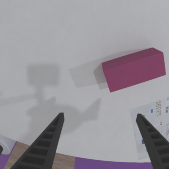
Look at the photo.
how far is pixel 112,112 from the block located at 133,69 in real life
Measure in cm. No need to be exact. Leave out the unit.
11
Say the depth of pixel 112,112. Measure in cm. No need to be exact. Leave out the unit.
25
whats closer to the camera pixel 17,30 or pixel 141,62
pixel 141,62
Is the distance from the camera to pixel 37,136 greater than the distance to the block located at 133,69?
Yep.
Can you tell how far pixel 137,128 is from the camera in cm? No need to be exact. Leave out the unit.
27
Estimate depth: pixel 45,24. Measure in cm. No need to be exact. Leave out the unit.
19
